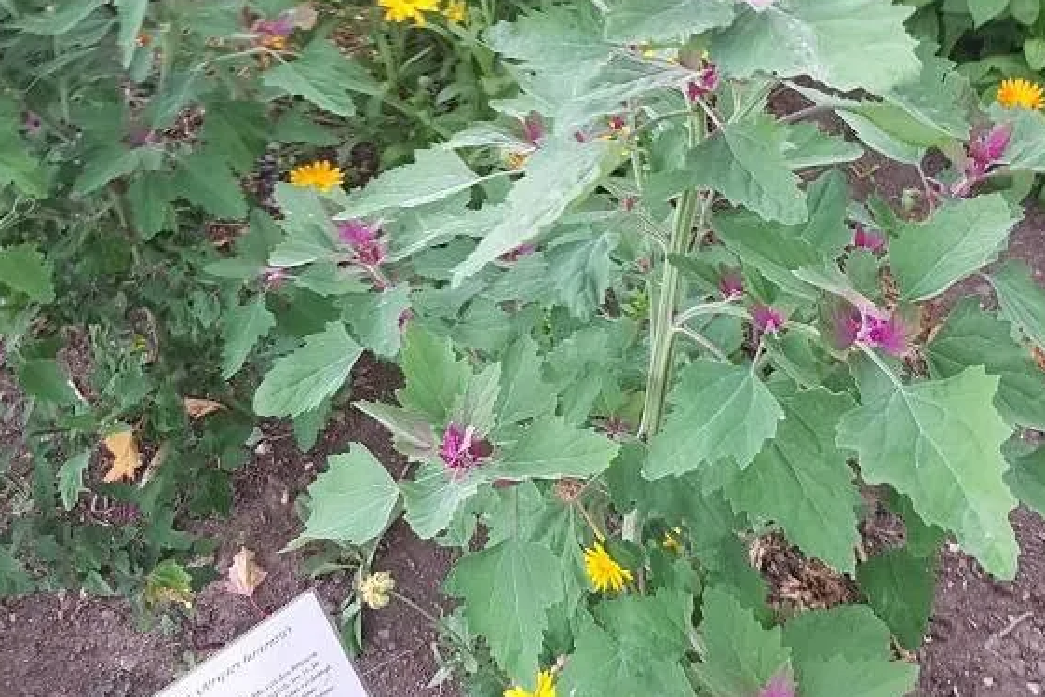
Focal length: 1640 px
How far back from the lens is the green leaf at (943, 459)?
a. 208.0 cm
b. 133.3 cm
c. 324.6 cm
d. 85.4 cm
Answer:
d.
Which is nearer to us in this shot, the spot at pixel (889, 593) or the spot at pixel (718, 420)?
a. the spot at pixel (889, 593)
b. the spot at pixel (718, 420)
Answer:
b.
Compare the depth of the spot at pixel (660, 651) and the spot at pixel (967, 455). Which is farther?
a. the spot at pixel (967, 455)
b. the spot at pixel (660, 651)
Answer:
b.
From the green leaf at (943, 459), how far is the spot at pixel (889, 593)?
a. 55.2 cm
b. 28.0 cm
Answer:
b.
